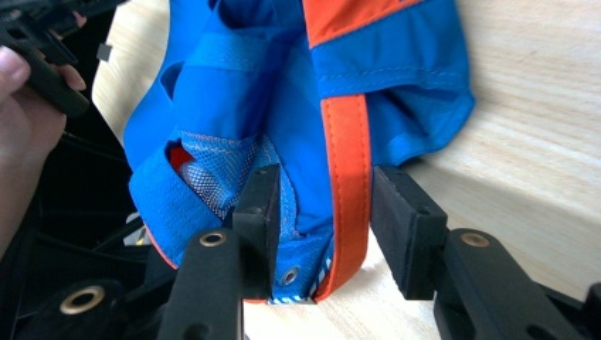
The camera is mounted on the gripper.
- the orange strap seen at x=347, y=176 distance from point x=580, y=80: 72 mm
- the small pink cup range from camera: small pink cup not visible
